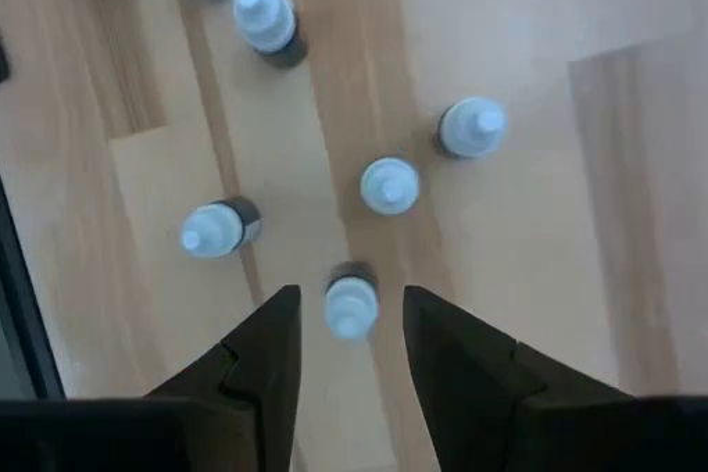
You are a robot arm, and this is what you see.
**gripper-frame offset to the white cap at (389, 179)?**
1.2 cm right, 2.2 cm up and 3.0 cm forward

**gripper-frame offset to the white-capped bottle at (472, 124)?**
3.4 cm right, 3.8 cm up and 2.8 cm forward

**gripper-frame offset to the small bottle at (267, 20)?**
2.3 cm left, 6.5 cm up and 4.7 cm forward

